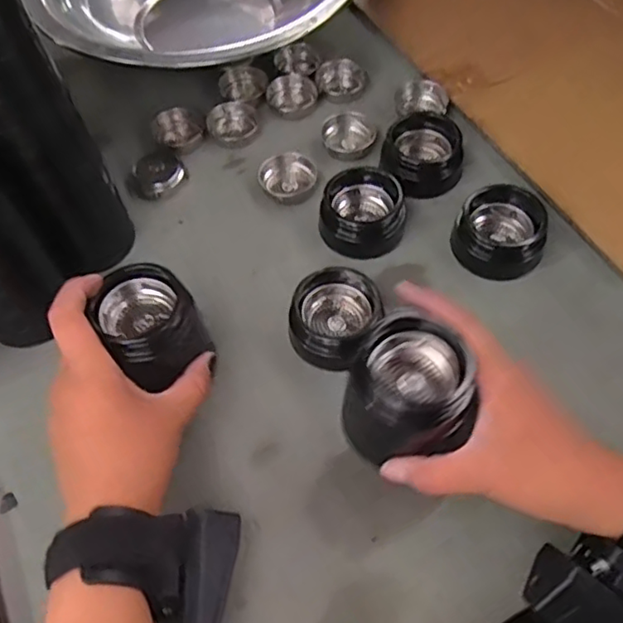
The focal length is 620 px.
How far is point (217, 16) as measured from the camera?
2.105 ft

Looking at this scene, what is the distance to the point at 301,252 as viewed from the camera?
17.78 inches

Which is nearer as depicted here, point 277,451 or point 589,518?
point 589,518

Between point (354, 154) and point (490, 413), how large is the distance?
0.865 ft

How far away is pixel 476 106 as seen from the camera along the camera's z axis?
51.7 cm

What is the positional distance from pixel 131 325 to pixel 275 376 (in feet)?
0.316

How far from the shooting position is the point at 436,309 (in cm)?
33.1

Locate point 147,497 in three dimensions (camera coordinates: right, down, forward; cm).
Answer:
(-8.2, 9.3, 30.9)

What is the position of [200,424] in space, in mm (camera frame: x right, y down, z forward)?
(-69, 70, 380)

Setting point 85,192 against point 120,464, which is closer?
point 120,464

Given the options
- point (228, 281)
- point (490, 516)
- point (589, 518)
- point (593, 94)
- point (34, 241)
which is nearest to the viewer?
point (589, 518)

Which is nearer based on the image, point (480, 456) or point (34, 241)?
point (480, 456)

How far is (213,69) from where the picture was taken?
0.530 metres

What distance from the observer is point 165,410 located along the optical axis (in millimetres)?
332

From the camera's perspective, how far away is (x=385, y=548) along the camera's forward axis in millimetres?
342

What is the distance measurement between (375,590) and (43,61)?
346 mm

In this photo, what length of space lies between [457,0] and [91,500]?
1.777 feet

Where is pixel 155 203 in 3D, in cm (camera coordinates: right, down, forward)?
(-12.4, -8.6, 49.0)

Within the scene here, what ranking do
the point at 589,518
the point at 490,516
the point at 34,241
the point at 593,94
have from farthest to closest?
the point at 593,94 → the point at 34,241 → the point at 490,516 → the point at 589,518

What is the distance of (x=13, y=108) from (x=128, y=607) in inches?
10.73

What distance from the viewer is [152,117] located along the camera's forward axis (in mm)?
516

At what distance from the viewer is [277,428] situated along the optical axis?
37.9cm

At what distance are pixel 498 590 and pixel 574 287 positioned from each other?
0.207 meters
